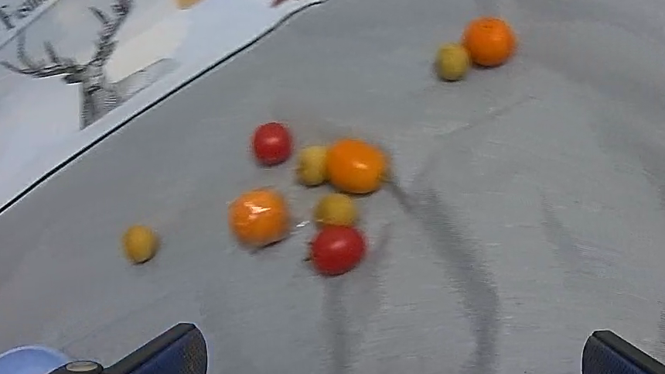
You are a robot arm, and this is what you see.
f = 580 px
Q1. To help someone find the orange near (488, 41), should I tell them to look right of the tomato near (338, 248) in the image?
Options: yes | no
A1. yes

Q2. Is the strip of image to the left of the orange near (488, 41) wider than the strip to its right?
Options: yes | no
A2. yes

